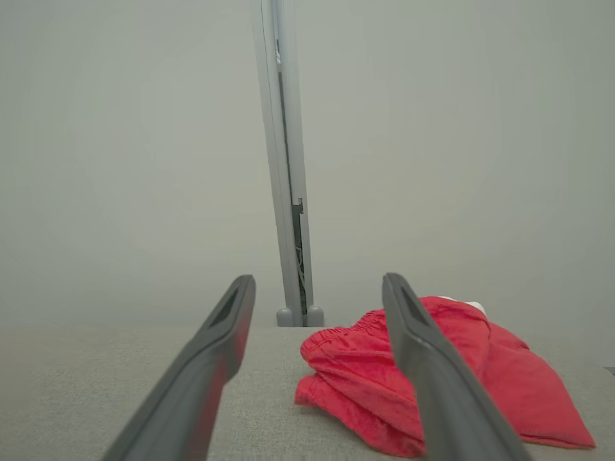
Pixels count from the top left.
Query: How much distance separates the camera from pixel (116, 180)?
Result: 27.2in
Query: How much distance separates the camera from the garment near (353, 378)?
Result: 10.9in
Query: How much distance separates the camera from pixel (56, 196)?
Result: 27.9in
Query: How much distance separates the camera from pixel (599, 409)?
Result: 11.3in
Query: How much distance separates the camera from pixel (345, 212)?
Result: 26.8in
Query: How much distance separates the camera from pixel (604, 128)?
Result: 21.9in
